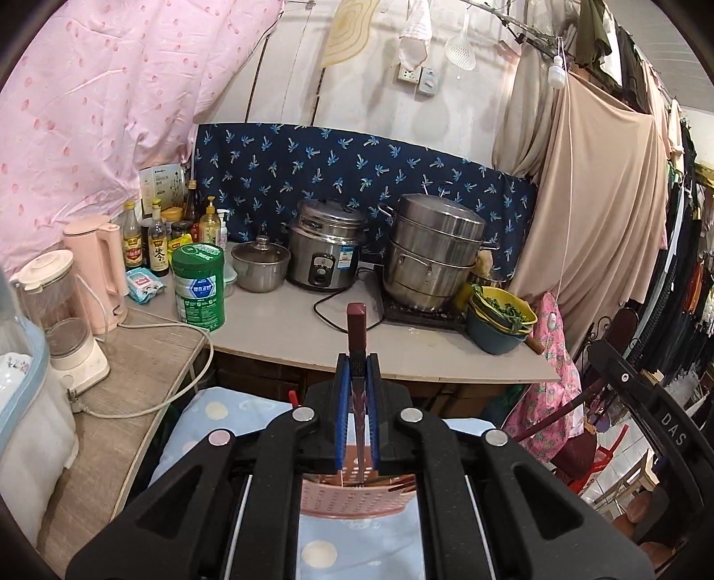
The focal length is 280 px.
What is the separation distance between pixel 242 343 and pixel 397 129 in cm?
98.0

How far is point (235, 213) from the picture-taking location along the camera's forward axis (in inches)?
41.19

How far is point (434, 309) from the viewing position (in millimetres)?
828

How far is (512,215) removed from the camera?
979 millimetres

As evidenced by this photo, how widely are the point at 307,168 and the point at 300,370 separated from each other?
71.1cm

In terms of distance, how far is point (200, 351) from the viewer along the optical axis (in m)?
0.511

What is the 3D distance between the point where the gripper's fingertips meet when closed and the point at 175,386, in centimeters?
44.7

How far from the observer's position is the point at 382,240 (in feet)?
3.628

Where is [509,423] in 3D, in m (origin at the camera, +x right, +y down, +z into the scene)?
(0.592, 0.523, 0.859)

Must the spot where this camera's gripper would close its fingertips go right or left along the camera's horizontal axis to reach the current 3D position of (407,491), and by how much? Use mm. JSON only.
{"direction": "right", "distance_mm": 66}

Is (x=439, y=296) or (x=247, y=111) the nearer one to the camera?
(x=439, y=296)

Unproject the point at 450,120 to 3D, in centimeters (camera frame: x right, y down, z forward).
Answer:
(39.6, -72.6, 97.2)

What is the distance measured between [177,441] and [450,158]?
3.907 feet

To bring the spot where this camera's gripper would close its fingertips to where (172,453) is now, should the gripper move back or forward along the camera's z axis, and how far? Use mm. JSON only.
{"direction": "forward", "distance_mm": 198}

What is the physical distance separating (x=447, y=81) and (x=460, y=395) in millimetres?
1259

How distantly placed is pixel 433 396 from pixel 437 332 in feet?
0.771

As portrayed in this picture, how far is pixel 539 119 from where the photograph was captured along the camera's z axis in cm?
81.1

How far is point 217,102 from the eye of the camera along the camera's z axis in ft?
2.820

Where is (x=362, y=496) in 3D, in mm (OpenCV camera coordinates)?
(5, 259, 273)

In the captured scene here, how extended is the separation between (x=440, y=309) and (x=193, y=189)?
0.940 m

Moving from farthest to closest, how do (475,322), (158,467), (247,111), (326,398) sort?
(247,111) > (475,322) > (158,467) > (326,398)

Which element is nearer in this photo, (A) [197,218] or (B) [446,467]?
(B) [446,467]

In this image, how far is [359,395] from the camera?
4.76 inches

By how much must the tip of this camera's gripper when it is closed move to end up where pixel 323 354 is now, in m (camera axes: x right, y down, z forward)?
(-0.080, 0.118, 0.499)

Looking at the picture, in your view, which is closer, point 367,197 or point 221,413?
point 221,413

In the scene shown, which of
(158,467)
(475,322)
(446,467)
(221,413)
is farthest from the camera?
(475,322)

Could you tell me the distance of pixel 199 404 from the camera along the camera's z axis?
44.4 cm
